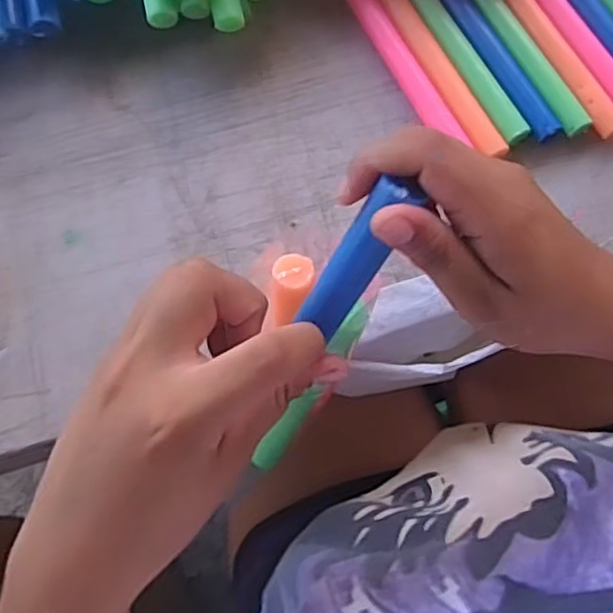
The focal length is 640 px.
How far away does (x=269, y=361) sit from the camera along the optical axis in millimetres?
237

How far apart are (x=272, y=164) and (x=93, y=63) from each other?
6.13 inches

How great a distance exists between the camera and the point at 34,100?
18.88 inches

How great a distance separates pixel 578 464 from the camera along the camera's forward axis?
13.89 inches

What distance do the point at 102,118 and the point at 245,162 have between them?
0.110m

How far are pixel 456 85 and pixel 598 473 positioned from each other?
0.821ft

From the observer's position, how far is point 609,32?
0.389 metres

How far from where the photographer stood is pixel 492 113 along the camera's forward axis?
399mm

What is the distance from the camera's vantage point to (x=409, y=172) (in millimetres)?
224

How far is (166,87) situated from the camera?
0.462m

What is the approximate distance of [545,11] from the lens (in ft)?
1.316

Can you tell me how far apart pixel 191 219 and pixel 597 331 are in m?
0.280

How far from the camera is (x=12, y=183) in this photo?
0.470 metres

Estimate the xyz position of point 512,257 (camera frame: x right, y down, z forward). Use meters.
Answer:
(0.076, -0.019, 0.225)

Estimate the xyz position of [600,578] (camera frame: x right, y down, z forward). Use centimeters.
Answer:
(12.3, 10.8, 27.5)

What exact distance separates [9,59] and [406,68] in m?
0.284

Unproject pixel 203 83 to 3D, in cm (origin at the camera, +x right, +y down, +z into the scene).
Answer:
(-7.2, -16.4, 45.7)
